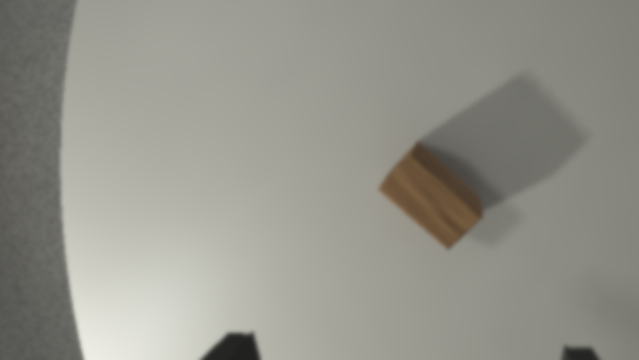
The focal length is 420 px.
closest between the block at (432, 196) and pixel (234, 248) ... the block at (432, 196)
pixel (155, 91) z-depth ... 10.1 inches
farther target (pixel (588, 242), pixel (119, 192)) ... pixel (119, 192)
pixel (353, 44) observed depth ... 8.3 inches
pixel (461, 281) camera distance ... 8.9 inches
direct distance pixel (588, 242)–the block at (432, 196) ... 3.9 inches
